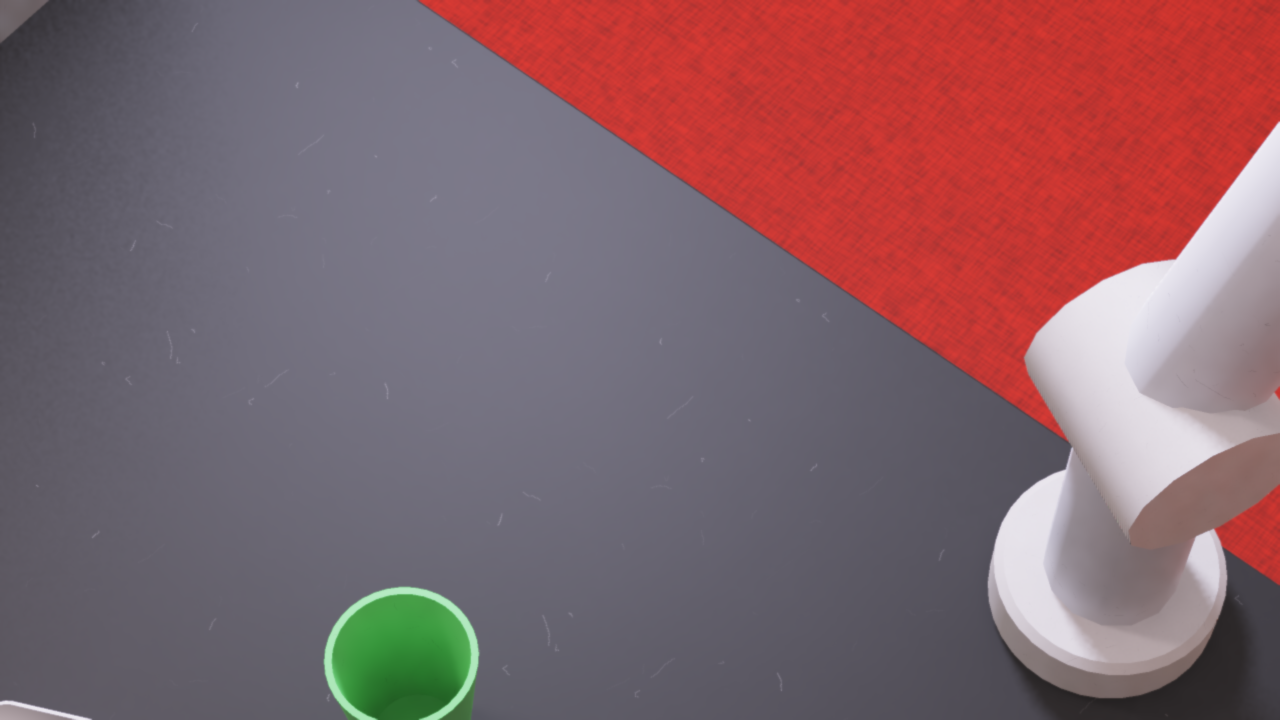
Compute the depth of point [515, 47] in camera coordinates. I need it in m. Around 2.33 m.
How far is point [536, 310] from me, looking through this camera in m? Estimated at 1.41 m.
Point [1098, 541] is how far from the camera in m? About 1.22 m from the camera.
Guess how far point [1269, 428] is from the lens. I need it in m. Point [1269, 428] sits about 1.12 m away.
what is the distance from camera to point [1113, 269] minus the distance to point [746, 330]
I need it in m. About 0.82 m.
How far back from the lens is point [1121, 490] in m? 1.14 m, roughly.
